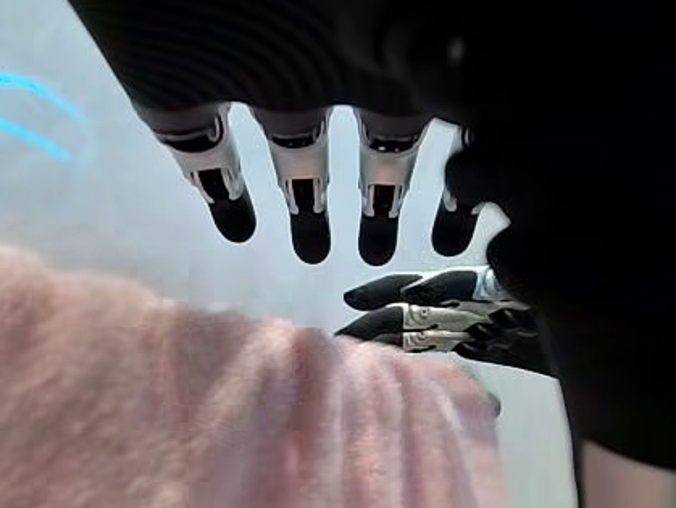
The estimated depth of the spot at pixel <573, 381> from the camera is 7.6 centimeters.
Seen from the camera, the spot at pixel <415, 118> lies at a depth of 12.2 centimeters.
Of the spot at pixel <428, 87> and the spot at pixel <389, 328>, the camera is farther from the spot at pixel <389, 328>.
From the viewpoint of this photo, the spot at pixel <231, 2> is 8.7 centimeters away.
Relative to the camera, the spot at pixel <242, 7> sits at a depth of 8.7 centimeters.
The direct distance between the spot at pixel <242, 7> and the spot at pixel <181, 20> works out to 1.1 centimeters.
